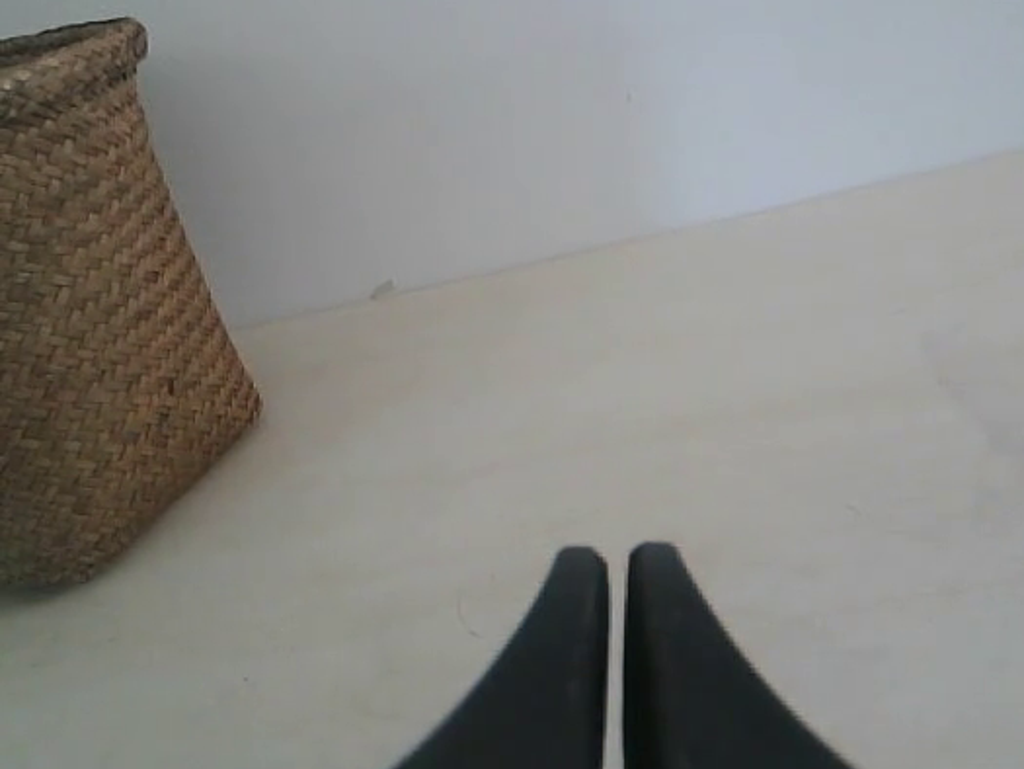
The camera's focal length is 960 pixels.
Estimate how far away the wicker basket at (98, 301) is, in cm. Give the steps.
Actual size ≈ 27.7 cm
Edges: (130, 20), (130, 545)
Size in the image = 545 - 20 = 525 px
Depth = focal length × actual size / size in the image = 960 × 27.7 / 525 = 50.7 cm
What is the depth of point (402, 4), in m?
0.62
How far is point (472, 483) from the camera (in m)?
0.49
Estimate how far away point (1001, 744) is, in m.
0.30
